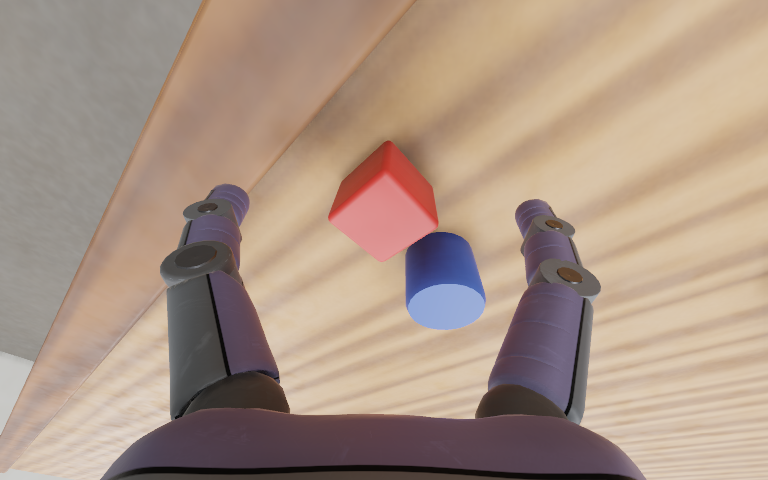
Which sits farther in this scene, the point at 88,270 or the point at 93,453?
the point at 93,453

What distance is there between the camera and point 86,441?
0.77 metres

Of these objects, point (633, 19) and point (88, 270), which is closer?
point (633, 19)

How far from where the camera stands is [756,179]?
0.594 feet

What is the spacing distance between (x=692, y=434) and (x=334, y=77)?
2.595 ft

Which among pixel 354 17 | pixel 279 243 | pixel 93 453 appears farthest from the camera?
pixel 93 453

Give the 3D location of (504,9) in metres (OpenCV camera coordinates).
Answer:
(0.060, -0.115, 0.134)

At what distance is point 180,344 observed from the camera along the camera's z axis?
6.1 cm

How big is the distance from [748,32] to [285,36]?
0.23 m

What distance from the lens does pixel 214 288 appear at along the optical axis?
0.07 metres

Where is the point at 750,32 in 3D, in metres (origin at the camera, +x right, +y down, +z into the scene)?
(0.183, -0.103, 0.134)

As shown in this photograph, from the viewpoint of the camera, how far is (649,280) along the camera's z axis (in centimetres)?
24.6

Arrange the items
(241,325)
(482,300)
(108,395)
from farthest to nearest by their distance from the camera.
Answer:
(108,395) → (482,300) → (241,325)

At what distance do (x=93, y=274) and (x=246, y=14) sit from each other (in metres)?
0.29

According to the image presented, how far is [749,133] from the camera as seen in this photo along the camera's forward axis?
0.16 meters

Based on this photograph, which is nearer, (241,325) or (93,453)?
(241,325)

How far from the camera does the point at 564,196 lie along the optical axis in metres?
0.20

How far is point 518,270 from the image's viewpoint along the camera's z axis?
247 mm

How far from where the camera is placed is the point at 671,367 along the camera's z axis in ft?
1.11

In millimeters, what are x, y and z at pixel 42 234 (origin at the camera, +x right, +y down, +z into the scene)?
(-1781, -29, 1404)

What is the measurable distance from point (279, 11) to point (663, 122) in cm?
22.4

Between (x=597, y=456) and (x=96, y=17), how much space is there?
137.2cm

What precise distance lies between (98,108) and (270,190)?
1.30 m
